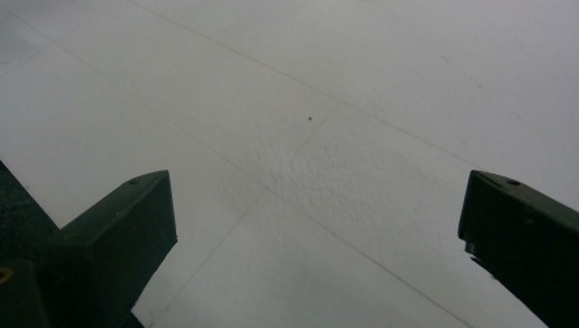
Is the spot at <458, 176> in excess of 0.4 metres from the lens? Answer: No.
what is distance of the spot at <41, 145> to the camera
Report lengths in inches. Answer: 9.8 inches.
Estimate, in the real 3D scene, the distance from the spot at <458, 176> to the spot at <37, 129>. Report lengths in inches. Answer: 13.4 inches.
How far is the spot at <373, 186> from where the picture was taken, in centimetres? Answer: 19.8 centimetres.
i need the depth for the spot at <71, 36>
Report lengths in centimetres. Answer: 32.2 centimetres.
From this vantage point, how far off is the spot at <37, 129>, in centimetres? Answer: 25.9 centimetres.
